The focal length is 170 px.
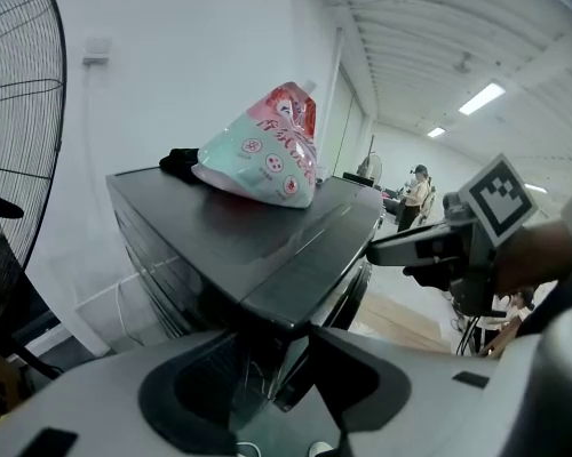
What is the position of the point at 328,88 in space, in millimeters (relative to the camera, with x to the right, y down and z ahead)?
(494, -1558, 1645)

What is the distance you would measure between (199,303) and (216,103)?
934 mm

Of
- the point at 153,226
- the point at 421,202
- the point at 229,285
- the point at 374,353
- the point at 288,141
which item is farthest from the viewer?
the point at 421,202

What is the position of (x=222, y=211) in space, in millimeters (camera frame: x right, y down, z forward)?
(-67, -18, 175)

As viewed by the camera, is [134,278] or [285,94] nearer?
[285,94]

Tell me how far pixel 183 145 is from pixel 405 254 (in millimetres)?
865

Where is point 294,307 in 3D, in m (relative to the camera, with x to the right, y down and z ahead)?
(0.006, 0.050, 0.101)

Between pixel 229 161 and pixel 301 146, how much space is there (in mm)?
107

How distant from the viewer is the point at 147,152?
537mm

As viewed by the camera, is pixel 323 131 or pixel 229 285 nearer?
pixel 229 285

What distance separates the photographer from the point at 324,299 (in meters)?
0.111

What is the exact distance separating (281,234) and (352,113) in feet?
14.148

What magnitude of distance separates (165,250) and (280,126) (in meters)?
0.201

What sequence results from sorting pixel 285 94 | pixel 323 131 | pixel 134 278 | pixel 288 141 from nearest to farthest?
pixel 288 141 → pixel 285 94 → pixel 134 278 → pixel 323 131

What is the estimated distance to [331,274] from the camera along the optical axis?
128mm

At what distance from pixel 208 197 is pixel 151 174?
212 millimetres

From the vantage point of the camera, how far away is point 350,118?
331.1 cm

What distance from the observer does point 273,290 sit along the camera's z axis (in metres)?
0.109

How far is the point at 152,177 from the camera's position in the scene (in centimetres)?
27.0

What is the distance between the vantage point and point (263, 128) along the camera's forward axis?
20.5 centimetres

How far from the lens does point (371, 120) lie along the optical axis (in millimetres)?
4329

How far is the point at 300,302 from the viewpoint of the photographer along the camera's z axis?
105mm
